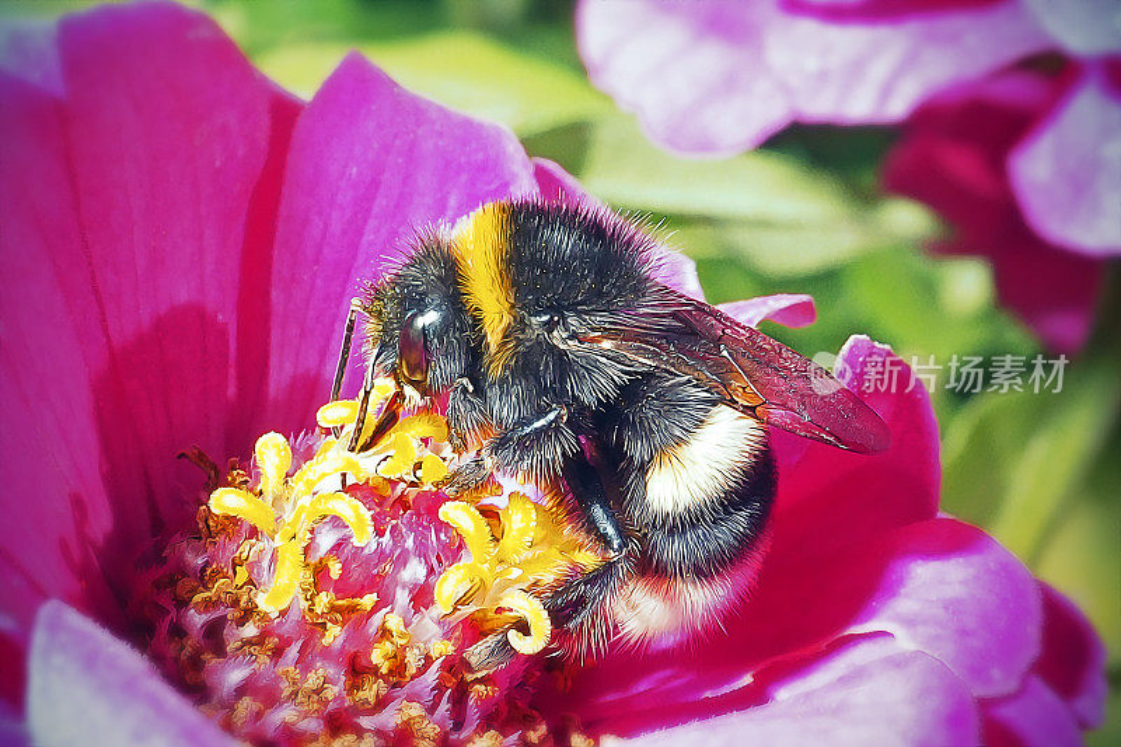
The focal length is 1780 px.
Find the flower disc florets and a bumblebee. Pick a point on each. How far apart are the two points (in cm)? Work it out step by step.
Flower disc florets: pixel (355, 592), depth ≈ 6.4 cm
Bumblebee: pixel (601, 407), depth ≈ 6.3 cm
Gap across the image ≈ 1.1 cm
Depth gap = 6.4 − 6.3 = 0.1 cm
Straight-line distance = √(gap across the image² + depth gap²) = √(1.1² + 0.1²) = 1.1 cm
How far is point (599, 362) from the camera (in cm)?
6.1
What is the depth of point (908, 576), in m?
0.067
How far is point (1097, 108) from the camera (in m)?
0.073
